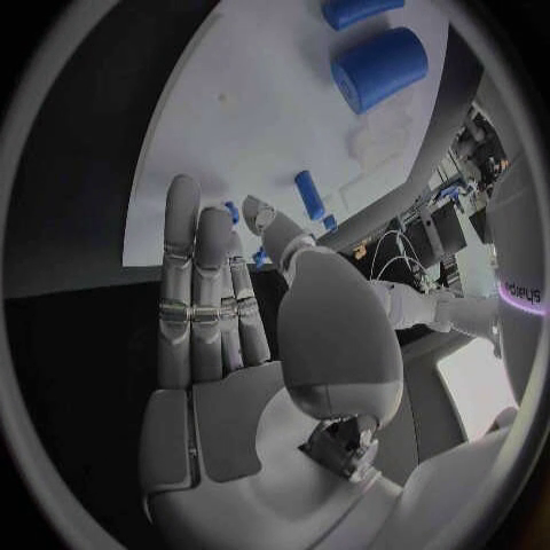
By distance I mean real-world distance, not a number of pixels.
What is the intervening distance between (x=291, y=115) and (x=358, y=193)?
0.638 ft

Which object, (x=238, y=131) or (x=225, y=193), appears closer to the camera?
(x=238, y=131)

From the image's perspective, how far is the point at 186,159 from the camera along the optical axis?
84 mm

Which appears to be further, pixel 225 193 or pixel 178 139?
pixel 225 193

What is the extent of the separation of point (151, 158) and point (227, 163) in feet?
0.182

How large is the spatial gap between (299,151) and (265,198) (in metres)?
0.057

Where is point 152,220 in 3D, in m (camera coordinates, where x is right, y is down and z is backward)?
(-0.105, -0.038, -0.110)

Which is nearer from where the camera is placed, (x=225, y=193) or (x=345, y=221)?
(x=225, y=193)

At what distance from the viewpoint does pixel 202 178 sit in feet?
0.342

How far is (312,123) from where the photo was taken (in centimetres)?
9.9

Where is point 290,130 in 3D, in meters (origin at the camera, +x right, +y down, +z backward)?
(0.015, -0.090, -0.100)

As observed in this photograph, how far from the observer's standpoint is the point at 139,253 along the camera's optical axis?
0.132 metres

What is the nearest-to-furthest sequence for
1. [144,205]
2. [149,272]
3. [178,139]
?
1. [178,139]
2. [144,205]
3. [149,272]

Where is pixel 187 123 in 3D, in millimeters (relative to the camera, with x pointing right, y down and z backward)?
(-48, -69, -64)

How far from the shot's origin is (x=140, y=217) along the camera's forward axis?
9.8 centimetres

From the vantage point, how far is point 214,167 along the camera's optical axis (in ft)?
0.335

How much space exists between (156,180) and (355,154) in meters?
0.199

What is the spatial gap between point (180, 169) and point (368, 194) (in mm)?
307

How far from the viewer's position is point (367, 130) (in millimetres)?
114

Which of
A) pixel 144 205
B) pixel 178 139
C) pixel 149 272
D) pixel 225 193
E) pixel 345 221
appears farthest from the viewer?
pixel 345 221

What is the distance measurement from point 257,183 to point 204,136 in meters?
0.069

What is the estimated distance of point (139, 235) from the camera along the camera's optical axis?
0.369 ft

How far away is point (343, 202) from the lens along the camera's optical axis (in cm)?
24.5
